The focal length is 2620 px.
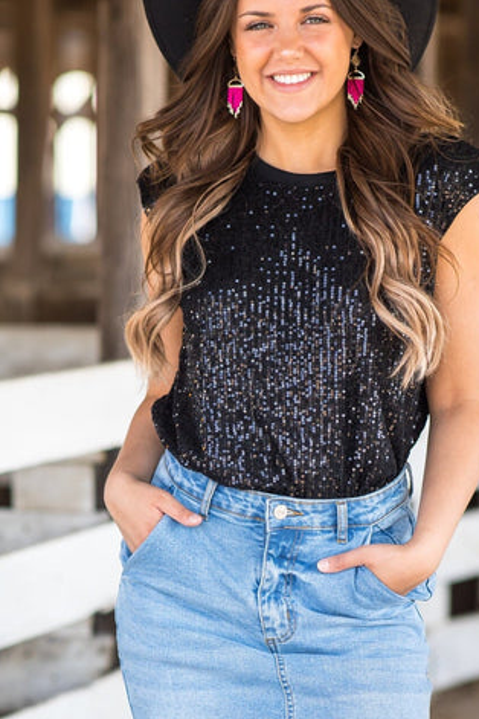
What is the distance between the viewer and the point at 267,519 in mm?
3050

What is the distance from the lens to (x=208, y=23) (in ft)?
11.1

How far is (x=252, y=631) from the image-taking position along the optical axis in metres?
3.03

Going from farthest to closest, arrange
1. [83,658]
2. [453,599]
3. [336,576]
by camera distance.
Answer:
[453,599] > [83,658] > [336,576]

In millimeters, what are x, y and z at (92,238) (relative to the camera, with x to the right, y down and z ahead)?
(-1744, -1428, 31072)

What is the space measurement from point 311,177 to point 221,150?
16cm

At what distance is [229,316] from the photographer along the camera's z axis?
3.15m

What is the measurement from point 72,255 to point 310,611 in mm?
25314

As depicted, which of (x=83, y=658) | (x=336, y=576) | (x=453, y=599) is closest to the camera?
(x=336, y=576)

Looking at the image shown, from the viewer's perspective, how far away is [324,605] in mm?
3027

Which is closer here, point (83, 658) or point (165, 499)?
point (165, 499)

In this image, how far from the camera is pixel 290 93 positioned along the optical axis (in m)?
3.17

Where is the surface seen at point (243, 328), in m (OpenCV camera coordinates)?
(0.00, -0.04, 3.14)

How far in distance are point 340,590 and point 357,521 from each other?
0.10 meters

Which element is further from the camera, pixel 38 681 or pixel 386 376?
pixel 38 681

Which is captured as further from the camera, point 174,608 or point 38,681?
point 38,681

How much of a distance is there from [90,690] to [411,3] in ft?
6.85

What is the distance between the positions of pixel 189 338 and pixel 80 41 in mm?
26430

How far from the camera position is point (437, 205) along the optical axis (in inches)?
124

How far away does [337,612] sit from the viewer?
9.98ft

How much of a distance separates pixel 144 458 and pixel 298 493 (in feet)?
1.51

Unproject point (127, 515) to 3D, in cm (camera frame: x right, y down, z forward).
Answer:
(-14, 20, 333)

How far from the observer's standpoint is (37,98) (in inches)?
630
